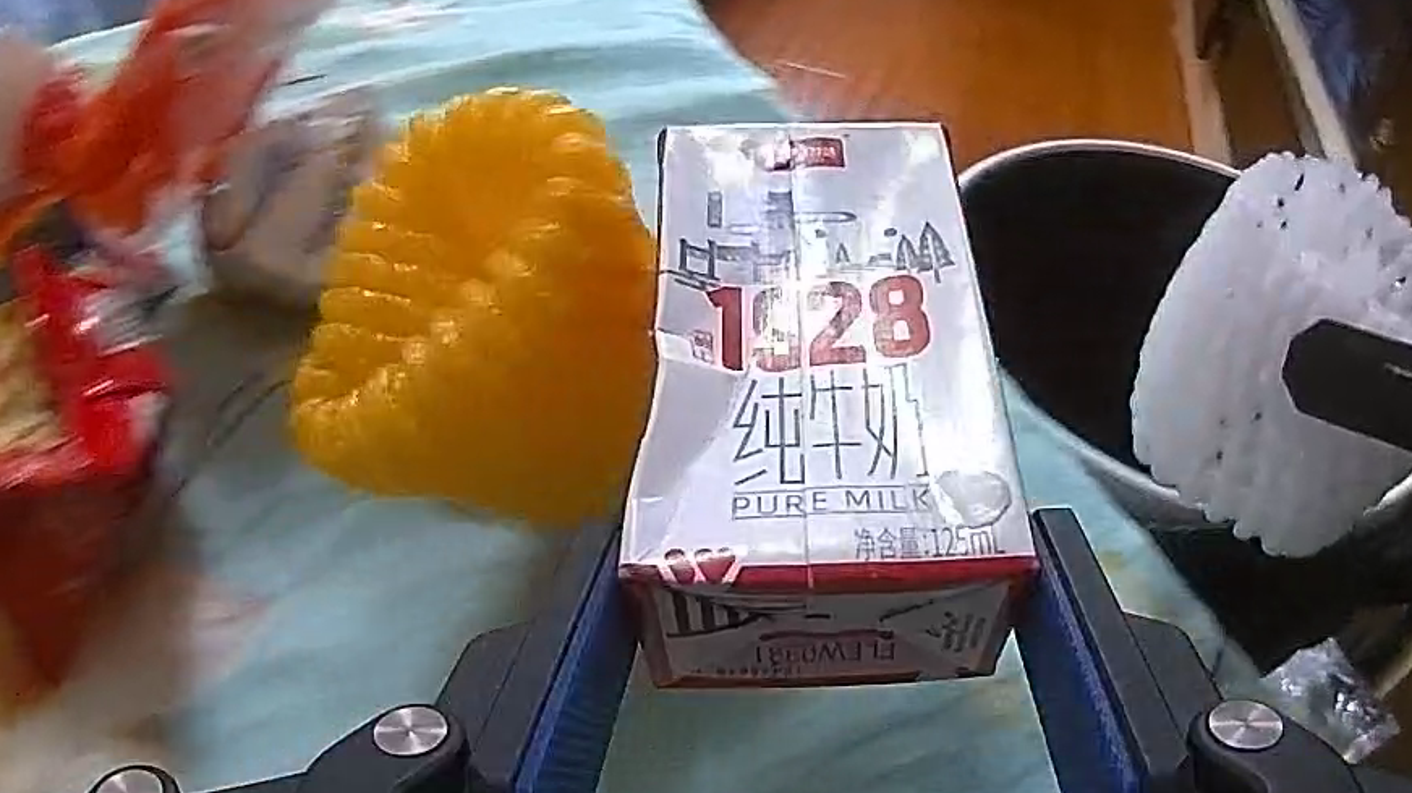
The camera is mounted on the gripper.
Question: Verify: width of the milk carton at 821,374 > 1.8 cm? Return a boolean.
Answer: True

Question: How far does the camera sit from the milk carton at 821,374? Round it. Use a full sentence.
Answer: The milk carton at 821,374 has a depth from the camera of 12 cm.

